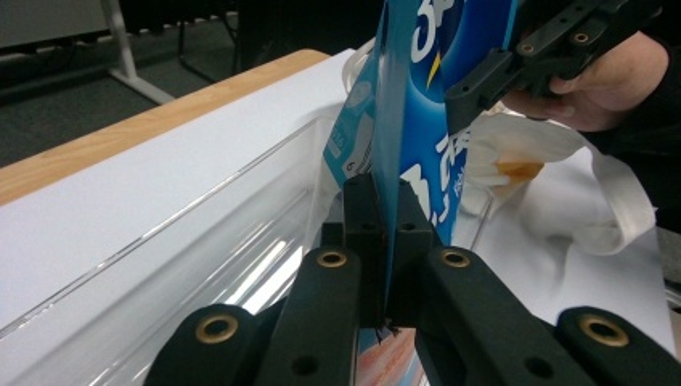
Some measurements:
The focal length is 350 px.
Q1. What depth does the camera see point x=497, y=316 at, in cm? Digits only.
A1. 5.5

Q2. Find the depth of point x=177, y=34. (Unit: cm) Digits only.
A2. 215.1

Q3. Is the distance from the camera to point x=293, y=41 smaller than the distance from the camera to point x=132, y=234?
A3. no

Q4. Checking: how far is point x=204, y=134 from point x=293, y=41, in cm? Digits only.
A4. 131.1

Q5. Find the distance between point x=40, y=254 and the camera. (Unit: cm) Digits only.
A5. 25.1

